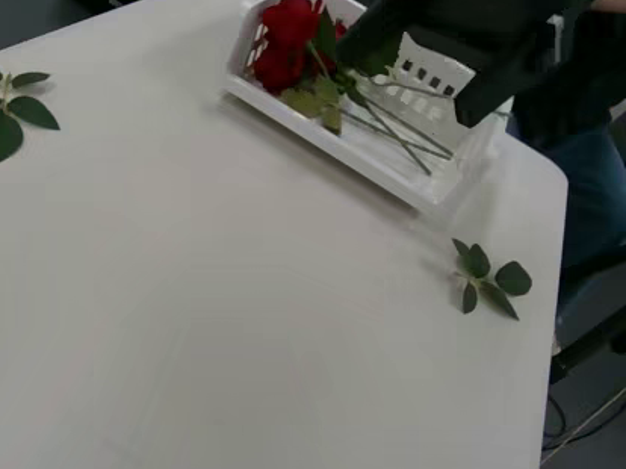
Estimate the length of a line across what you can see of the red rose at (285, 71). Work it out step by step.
Physical size ≈ 6.6 cm
Edge pixels: (255, 64), (302, 75)
Apparent size = √((302 − 255)² + (75 − 64)²) = 48 px
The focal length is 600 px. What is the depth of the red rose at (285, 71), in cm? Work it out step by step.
Distance = focal length × physical size / apparent size = 600 × 6.6 / 48 = 82.5 cm
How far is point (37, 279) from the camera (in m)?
0.499
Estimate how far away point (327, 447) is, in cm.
48.9
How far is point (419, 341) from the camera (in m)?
0.616
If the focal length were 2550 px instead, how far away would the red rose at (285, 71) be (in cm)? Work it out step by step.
Distance = focal length × physical size / apparent size = 2550 × 6.6 / 48 = 350.6 cm
